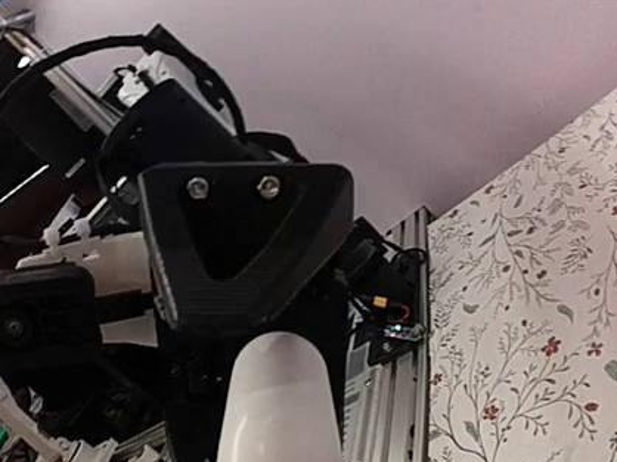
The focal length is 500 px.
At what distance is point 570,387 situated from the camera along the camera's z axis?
0.35m

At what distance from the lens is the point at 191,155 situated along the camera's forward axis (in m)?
0.23

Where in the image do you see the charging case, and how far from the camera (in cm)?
[275,446], 8.2 cm

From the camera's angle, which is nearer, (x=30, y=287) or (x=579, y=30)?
(x=30, y=287)

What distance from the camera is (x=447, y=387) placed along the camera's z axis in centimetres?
46.4

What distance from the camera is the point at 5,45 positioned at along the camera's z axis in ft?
2.38

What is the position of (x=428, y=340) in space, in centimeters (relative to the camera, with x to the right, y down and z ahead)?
(13.5, 12.1, 54.4)

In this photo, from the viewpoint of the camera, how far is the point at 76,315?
0.571ft

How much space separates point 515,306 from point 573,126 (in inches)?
12.02

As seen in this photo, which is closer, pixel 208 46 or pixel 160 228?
pixel 160 228

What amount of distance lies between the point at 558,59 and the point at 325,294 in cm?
65.8

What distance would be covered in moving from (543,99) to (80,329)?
709mm

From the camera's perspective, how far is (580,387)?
0.34m

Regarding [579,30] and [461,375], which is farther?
[579,30]

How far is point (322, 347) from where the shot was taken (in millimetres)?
172

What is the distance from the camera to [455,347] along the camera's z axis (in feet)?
1.64

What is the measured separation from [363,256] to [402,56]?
31.2cm

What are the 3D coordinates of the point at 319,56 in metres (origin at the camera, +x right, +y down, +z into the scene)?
(0.018, -0.258, 0.718)
